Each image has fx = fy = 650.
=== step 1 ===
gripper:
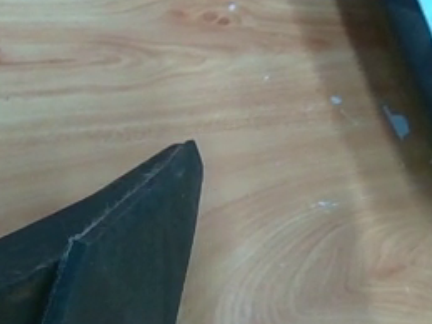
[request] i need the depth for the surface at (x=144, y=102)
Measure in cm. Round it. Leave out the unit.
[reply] 22
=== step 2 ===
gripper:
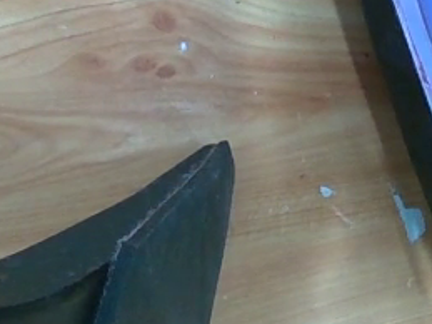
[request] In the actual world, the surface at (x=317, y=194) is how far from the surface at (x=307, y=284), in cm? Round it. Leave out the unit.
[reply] 2
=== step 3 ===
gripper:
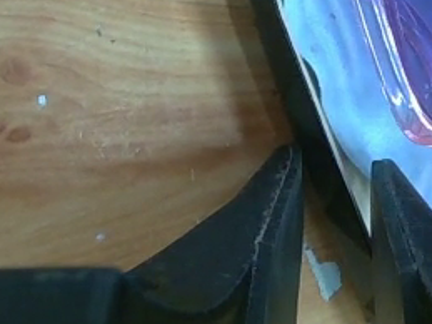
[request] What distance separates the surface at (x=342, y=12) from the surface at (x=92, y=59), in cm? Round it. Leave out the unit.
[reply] 5
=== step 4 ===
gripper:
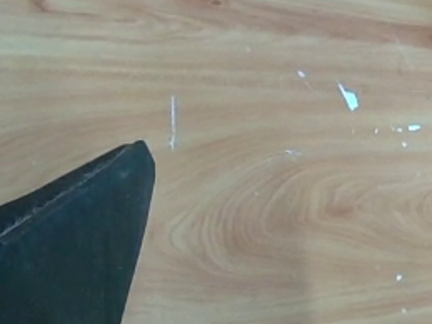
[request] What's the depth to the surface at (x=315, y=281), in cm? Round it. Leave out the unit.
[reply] 27
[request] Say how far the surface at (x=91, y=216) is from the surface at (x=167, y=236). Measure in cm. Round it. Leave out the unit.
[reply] 13
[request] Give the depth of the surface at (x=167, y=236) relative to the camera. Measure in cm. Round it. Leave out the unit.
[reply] 25
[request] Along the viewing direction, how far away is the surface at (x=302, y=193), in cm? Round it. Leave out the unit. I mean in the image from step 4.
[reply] 28
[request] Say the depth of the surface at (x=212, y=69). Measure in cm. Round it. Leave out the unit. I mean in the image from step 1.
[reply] 23
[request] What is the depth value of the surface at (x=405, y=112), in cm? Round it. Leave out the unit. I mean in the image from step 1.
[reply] 25
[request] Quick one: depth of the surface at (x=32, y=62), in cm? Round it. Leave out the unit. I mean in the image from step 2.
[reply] 14
